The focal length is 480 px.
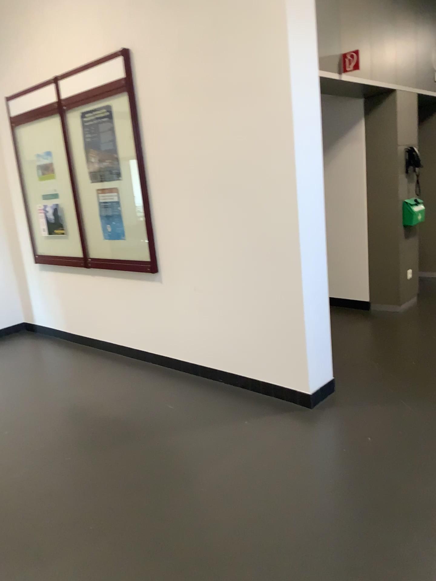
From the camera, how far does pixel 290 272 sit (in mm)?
2889

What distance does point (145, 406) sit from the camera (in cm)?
327

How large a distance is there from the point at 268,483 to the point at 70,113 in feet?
10.6

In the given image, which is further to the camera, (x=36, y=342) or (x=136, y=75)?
(x=36, y=342)

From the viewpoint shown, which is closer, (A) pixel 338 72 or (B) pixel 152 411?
(B) pixel 152 411

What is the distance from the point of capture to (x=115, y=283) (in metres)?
4.15

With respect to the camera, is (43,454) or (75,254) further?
(75,254)

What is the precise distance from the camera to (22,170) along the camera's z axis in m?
4.64

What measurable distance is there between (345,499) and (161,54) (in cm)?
287

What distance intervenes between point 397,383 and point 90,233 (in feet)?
8.99

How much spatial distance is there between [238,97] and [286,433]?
1.99 m

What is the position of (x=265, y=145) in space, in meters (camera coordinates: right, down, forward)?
(0.27, -0.84, 2.81)

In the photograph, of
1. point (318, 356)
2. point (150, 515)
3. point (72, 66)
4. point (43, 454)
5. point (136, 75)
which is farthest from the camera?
point (72, 66)

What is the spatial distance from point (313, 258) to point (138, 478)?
1601 millimetres

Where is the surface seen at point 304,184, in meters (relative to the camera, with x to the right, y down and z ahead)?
(0.49, -0.61, 2.79)

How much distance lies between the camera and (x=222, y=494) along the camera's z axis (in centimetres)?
227

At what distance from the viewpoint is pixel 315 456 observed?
8.23ft

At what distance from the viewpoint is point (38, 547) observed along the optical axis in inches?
80.9

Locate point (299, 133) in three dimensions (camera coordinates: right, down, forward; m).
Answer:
(0.46, -0.88, 2.73)

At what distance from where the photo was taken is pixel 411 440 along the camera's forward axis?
8.46 feet

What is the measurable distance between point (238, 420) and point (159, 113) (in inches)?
83.4

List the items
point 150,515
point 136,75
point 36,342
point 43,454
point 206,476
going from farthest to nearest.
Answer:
point 36,342 → point 136,75 → point 43,454 → point 206,476 → point 150,515

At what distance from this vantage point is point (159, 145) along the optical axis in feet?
11.2
